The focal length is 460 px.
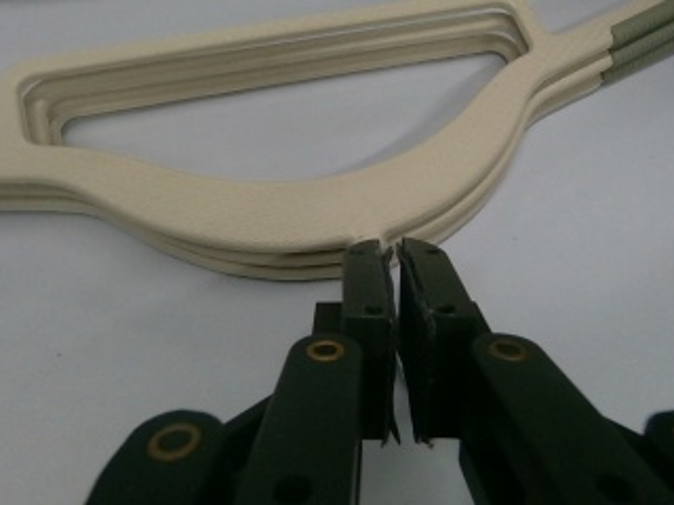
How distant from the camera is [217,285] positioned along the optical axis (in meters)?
0.117

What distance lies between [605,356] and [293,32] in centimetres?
12.8

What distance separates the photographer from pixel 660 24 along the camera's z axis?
0.157 m

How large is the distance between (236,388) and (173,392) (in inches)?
0.57

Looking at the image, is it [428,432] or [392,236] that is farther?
[392,236]

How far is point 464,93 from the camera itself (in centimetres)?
15.0

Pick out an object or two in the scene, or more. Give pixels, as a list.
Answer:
- hangers (266, 205)

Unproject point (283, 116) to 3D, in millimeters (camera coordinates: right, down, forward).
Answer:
(-16, -41, 138)

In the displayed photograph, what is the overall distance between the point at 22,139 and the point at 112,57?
1.31 inches

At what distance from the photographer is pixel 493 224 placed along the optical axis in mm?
133

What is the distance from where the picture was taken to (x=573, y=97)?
153 mm

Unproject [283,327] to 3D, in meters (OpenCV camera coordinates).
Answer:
(-0.013, 0.019, 0.115)

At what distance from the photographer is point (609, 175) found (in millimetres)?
144

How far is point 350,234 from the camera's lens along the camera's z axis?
96 millimetres

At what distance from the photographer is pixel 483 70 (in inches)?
6.07

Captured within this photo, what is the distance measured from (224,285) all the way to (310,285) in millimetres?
25

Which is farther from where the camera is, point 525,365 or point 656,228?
point 656,228

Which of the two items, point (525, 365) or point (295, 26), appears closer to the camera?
point (525, 365)
